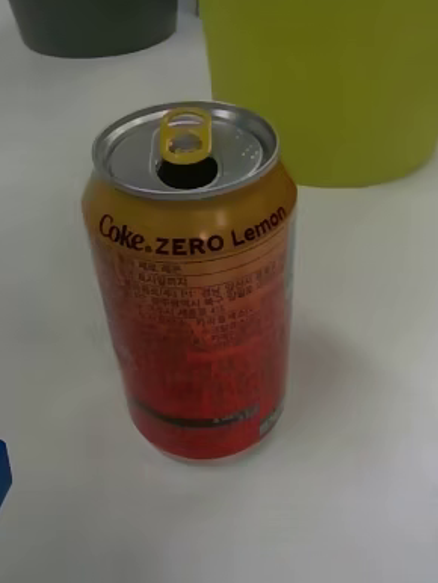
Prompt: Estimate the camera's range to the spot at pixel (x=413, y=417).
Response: roughly 256mm

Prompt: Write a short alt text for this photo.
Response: An opened Coke Zero Lemon can stands upright with a yellow-green container behind it.

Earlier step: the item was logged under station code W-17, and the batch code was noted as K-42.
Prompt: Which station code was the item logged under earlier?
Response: The item was logged under station code W-17.

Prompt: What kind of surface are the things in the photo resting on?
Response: They are resting on a plain, whitish, smooth surface.

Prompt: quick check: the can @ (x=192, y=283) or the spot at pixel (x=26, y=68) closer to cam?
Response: the can @ (x=192, y=283)

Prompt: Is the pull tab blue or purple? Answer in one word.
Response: Yellow

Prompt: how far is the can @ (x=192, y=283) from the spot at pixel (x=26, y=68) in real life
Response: roughly 477mm

